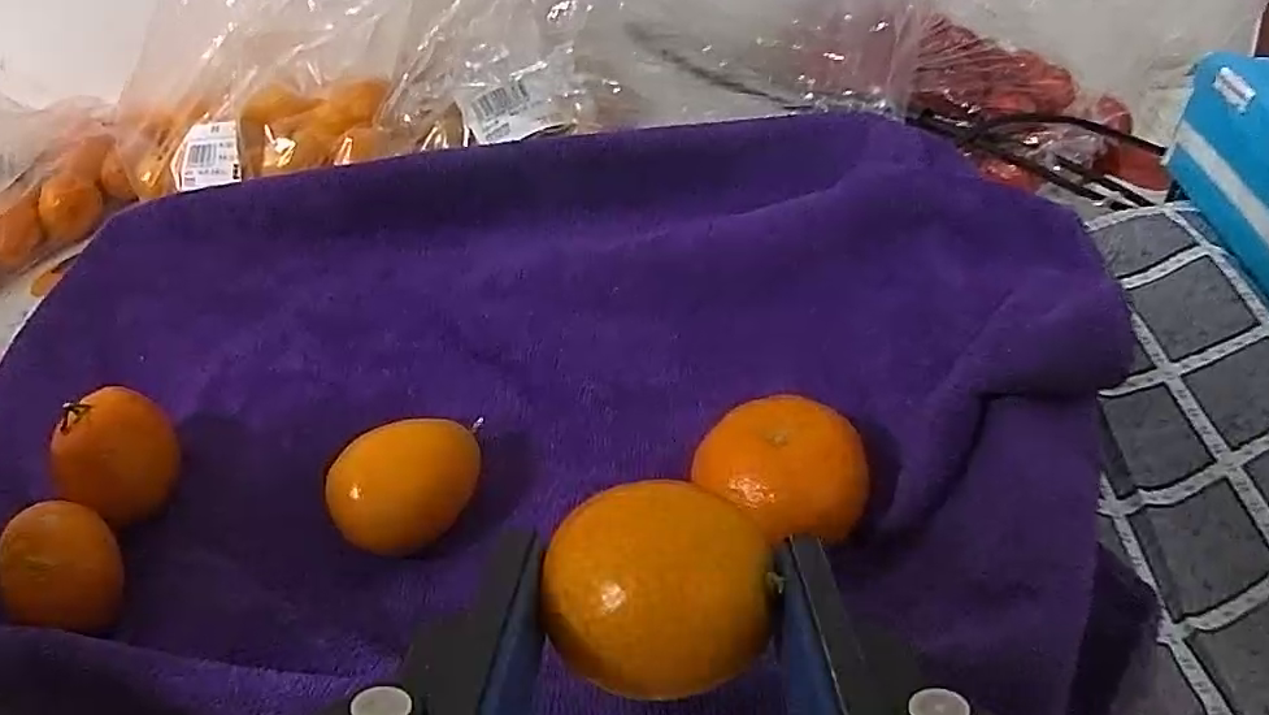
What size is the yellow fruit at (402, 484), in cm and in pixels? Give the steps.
Real size ≈ 3.3 cm
Endpoints: (402, 420), (402, 555)
Size in the image = 555 - 420 = 135 px
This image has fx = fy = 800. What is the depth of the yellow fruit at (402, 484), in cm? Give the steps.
Distance = focal length × real size / size in the image = 800 × 3.3 / 135 = 19.6 cm
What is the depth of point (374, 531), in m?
0.183
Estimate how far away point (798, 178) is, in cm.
26.5
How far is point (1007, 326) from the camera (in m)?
0.176
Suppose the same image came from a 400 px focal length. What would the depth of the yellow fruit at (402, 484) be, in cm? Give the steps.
Distance = focal length × real size / size in the image = 400 × 3.3 / 135 = 9.8 cm
